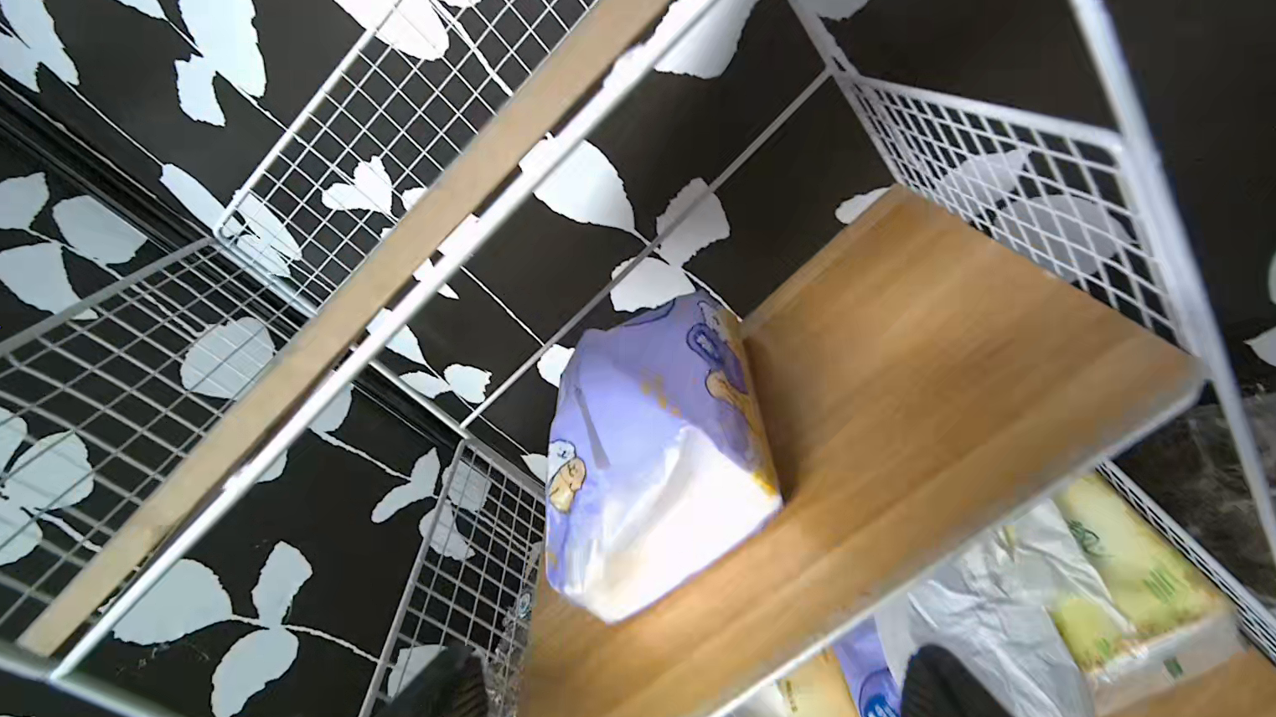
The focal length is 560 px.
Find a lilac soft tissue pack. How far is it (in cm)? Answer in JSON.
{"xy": [662, 475], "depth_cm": 20.7}
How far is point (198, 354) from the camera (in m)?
0.660
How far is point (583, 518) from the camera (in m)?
0.226
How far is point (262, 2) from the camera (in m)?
0.418
